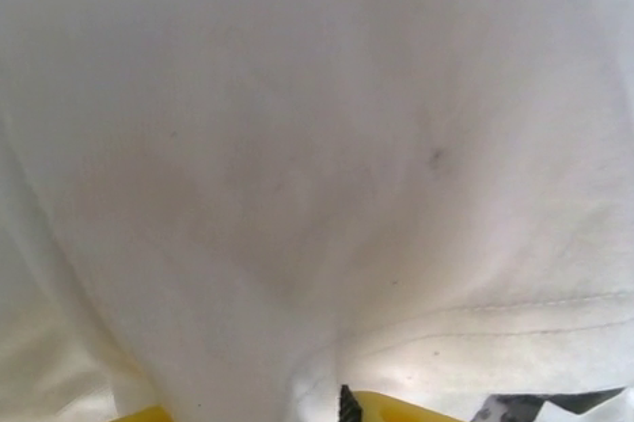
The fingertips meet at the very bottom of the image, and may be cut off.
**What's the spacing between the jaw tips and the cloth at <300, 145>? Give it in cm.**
4.9 centimeters

